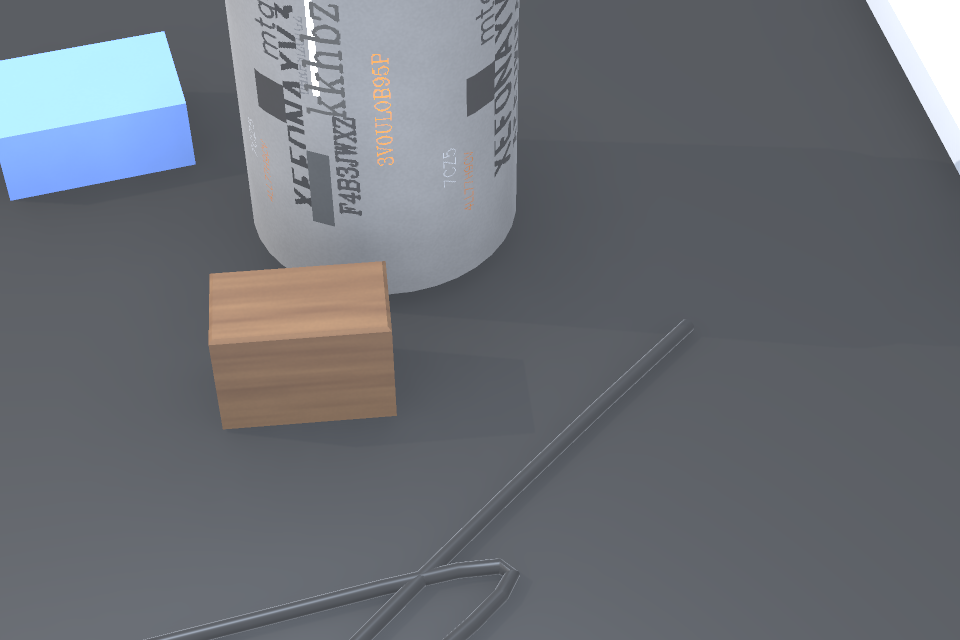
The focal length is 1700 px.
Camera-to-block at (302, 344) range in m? about 0.385 meters
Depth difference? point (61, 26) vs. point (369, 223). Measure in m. about 0.107 meters
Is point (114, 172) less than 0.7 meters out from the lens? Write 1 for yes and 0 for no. 1
